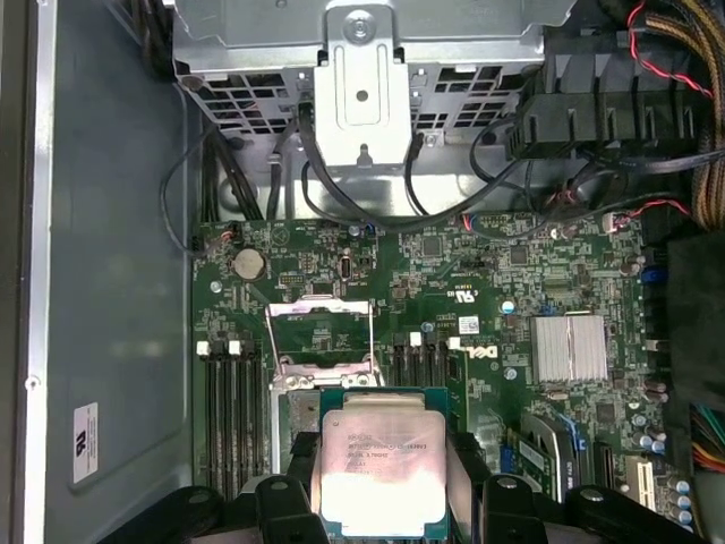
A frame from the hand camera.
Tell me the distance from the viewpoint to the green circuit board at pixel [544, 273]. Use centimeters. Reply in plain English.
The green circuit board at pixel [544, 273] sits 30.0 cm from the camera.
Point [113, 321] and point [684, 443]: distance? Use centimeters. Reply in plain English.
As the crow flies, point [113, 321] to point [684, 443] is 33.5 cm.
Could you estimate how far point [684, 443] is from the camera? Use centimeters. Reply in plain English.
The z-distance from the camera to point [684, 443] is 27.6 cm.
is point [220, 487] nearer to camera compared to point [51, 285]
Reply YES or NO.
NO
Estimate the camera's range to point [117, 28]. Use centimeters. Reply in plain English.
The depth of point [117, 28] is 21.7 cm.
